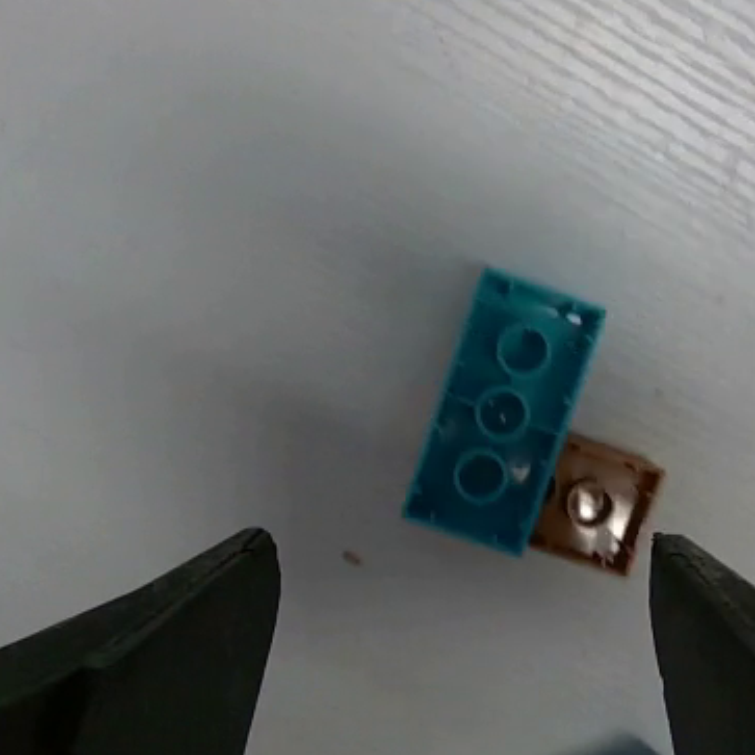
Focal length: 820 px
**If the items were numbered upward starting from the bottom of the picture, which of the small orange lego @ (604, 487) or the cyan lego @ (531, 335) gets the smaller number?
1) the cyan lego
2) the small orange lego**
2)

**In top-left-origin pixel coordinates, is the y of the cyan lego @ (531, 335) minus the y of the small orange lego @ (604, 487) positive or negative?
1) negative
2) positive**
1)

